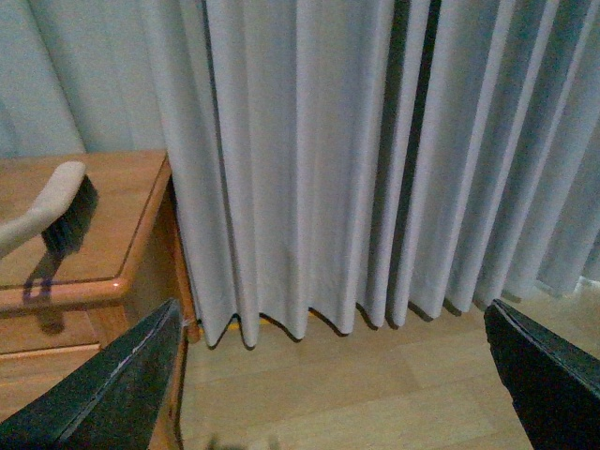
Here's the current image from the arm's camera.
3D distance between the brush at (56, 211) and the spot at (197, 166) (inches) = 13.1
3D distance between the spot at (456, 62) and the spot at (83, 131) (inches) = 27.8
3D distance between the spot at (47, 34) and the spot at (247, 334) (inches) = 28.1
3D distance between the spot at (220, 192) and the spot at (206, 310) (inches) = 11.1
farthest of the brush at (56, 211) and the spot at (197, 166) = spot at (197, 166)
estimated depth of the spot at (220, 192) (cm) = 78.6
